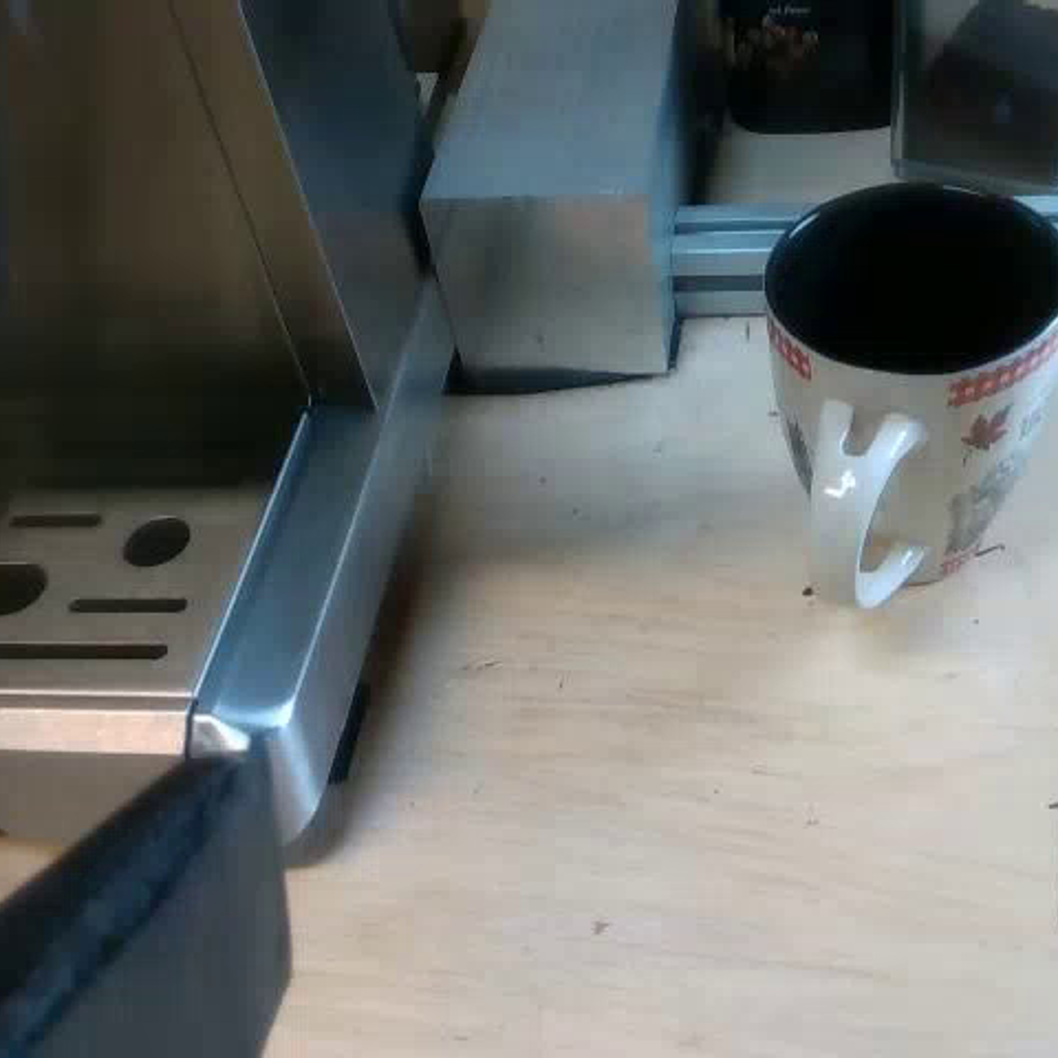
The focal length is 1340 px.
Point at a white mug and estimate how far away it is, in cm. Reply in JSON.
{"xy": [922, 298], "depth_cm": 40.1}
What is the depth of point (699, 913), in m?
0.35
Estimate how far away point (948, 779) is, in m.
0.37
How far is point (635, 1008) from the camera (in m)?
0.34
